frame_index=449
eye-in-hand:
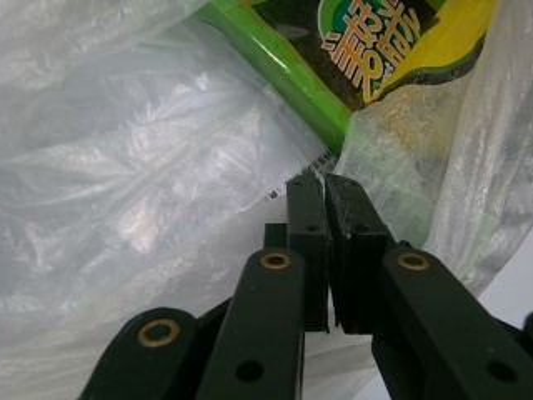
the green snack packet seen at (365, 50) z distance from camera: 14.2 cm
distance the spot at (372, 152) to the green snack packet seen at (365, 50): 5.3 cm
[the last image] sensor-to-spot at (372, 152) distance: 11.3 cm
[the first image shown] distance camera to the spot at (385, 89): 14.1 cm
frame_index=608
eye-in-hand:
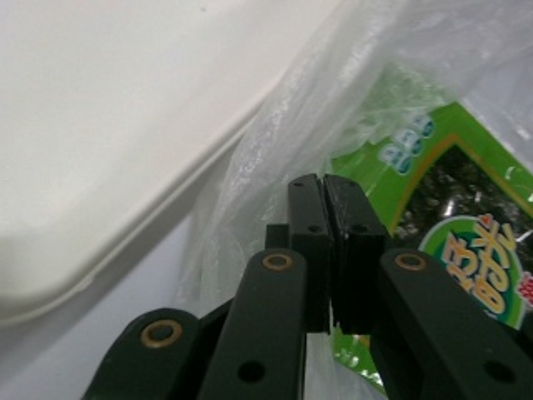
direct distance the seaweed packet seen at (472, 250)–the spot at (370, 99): 6.9 cm
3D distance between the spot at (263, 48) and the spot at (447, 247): 10.5 cm
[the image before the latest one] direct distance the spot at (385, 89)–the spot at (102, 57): 10.5 cm
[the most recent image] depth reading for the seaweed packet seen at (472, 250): 13.2 cm
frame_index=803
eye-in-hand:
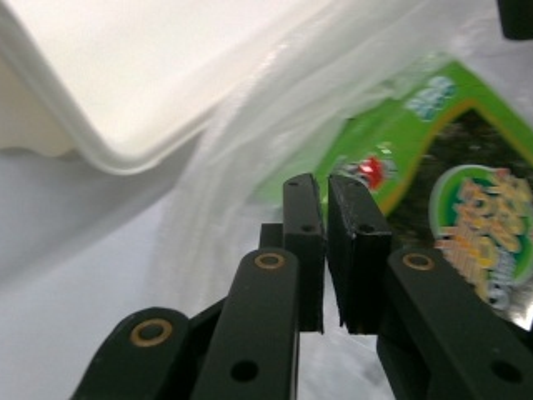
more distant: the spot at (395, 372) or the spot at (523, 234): the spot at (523, 234)
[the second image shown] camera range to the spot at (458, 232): 13.2 cm
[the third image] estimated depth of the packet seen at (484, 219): 14.1 cm
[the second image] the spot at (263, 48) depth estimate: 14.7 cm
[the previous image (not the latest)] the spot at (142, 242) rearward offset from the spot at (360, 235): 5.0 cm
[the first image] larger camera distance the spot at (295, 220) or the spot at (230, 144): the spot at (230, 144)
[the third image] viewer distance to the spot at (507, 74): 18.9 cm
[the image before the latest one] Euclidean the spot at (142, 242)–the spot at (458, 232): 11.4 cm
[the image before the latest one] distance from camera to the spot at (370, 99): 12.8 cm
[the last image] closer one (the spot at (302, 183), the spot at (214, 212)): the spot at (302, 183)
